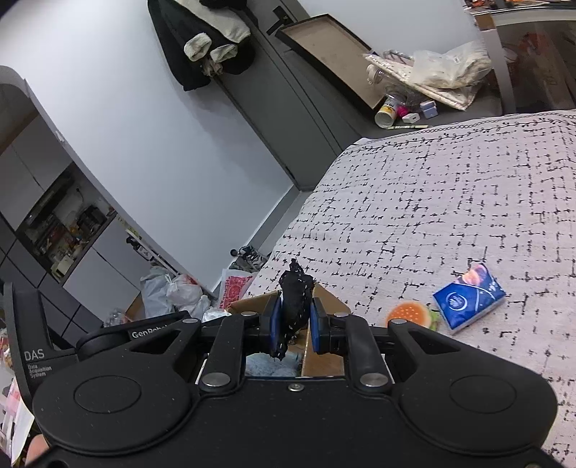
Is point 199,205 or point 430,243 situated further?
point 199,205

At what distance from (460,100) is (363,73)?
366mm

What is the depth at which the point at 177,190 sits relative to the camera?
1306 mm

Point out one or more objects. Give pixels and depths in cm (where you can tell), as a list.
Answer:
- blue tissue pack [467,297]: 23.3 cm
- burger-shaped toy [410,313]
- black lacy cloth [292,305]: 12.6 cm

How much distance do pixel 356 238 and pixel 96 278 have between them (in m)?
2.42

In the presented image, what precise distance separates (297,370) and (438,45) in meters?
1.07

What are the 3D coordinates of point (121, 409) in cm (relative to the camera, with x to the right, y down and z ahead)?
(-3.6, 3.5, 3.9)

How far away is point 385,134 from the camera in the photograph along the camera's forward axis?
73.8 centimetres

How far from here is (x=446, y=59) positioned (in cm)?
59.1

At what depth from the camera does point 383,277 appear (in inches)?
13.82

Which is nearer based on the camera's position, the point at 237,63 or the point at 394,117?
the point at 394,117

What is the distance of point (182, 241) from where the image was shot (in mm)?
1337

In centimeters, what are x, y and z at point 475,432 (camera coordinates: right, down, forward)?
(3.5, 3.8, 3.3)

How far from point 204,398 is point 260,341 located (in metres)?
0.04

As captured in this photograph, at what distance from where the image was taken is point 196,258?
4.551 ft

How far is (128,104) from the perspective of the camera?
42.09 inches

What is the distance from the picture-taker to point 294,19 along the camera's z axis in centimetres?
88.4

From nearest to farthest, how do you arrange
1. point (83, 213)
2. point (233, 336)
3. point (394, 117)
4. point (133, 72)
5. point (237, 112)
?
point (233, 336) < point (394, 117) < point (133, 72) < point (237, 112) < point (83, 213)
